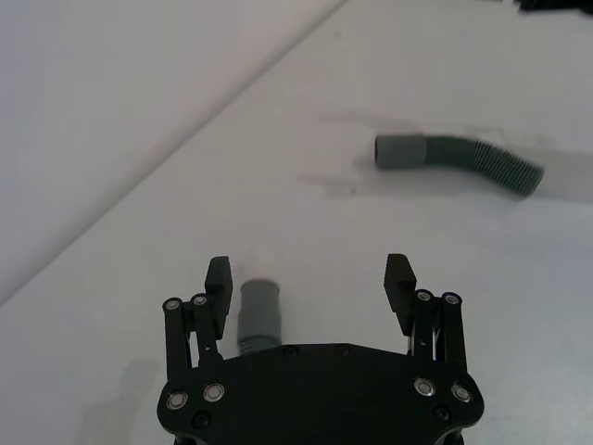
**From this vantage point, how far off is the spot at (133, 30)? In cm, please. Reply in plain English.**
Relative to the camera, the spot at (133, 30) sits at a depth of 30.3 centimeters.

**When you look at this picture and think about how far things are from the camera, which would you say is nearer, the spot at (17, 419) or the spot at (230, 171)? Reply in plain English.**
From the camera's viewpoint, the closer of the spot at (17, 419) and the spot at (230, 171) is the spot at (17, 419).

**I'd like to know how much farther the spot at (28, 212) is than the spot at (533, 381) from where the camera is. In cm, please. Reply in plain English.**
The spot at (28, 212) is farther from the camera than the spot at (533, 381) by 7.5 centimeters.

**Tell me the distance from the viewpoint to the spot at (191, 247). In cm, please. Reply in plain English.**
From the viewpoint of this photo, the spot at (191, 247) is 28.1 centimeters away.

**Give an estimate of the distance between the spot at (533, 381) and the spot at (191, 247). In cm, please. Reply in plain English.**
The spot at (533, 381) and the spot at (191, 247) are 23.6 centimeters apart.

